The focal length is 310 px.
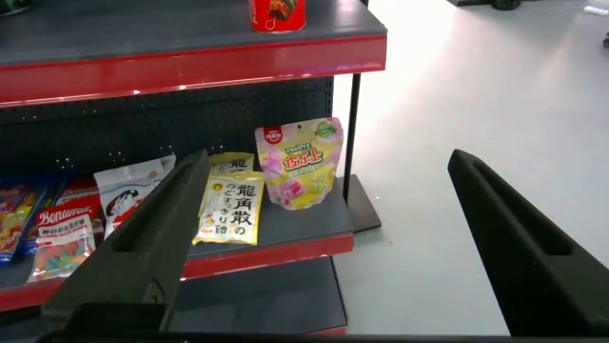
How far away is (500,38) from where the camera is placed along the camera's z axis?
2.500m

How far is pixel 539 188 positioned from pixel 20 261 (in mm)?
1935

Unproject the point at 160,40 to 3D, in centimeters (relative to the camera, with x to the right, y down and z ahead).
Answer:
(-16.3, -14.8, 34.8)

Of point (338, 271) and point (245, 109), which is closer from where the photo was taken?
point (245, 109)

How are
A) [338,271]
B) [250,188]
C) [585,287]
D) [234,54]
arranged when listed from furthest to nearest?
[338,271], [250,188], [234,54], [585,287]

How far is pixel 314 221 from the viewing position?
2.315 ft

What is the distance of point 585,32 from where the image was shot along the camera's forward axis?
2.600 m

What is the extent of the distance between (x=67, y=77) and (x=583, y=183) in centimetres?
204.8

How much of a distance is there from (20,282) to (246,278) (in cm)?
56.5

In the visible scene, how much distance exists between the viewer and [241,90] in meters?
0.744

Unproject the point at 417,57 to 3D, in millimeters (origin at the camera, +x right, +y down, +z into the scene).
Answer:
(795, -832, 2259)

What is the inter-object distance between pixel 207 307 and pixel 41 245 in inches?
19.14

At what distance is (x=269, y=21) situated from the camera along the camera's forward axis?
1.148 feet

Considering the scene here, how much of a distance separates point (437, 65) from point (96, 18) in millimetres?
2221

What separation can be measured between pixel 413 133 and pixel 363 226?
0.718 m

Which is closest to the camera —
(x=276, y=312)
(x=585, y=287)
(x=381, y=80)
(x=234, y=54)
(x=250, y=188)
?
(x=585, y=287)

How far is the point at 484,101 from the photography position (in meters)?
1.963

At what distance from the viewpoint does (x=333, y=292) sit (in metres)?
1.009

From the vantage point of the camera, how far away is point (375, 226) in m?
1.315

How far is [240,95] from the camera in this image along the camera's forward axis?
0.754 m

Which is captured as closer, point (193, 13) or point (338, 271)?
point (193, 13)

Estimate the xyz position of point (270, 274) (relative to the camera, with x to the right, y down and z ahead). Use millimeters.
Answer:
(-117, 332, 1034)

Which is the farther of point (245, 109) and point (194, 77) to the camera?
point (245, 109)
